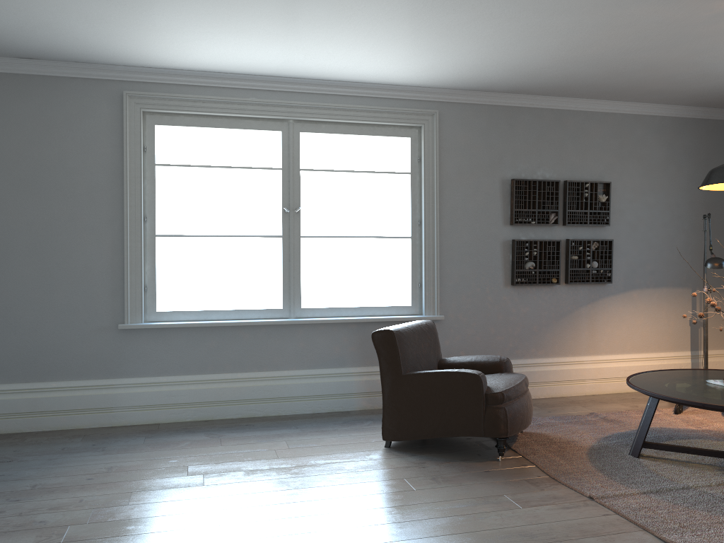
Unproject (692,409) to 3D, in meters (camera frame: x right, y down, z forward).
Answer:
(2.66, 1.14, 5.04)

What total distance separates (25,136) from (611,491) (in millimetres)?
4581

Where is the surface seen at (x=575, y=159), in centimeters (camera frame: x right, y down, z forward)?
(198, -101, 584)

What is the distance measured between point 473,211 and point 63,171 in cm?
335

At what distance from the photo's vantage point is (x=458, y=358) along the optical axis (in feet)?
15.2

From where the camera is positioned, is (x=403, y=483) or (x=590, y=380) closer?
(x=403, y=483)

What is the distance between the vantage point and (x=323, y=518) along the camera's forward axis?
3001 mm

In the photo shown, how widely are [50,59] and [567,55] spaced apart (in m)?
3.79

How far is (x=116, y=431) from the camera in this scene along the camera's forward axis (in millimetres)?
4618

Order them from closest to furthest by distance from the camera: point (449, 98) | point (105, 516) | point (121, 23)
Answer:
point (105, 516)
point (121, 23)
point (449, 98)

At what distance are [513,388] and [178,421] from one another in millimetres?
2602

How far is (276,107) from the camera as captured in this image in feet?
16.8

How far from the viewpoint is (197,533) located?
9.32 feet

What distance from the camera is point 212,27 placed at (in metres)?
4.00

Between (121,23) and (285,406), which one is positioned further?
(285,406)

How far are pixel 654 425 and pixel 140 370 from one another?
153 inches

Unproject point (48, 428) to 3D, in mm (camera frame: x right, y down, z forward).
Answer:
(-2328, 1193, 4655)

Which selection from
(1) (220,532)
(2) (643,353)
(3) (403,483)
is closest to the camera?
(1) (220,532)

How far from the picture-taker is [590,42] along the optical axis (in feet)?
14.1

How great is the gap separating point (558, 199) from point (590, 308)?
3.54 ft

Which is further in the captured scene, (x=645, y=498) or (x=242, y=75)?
(x=242, y=75)

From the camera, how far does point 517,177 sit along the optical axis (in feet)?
18.7

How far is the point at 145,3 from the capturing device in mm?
3632
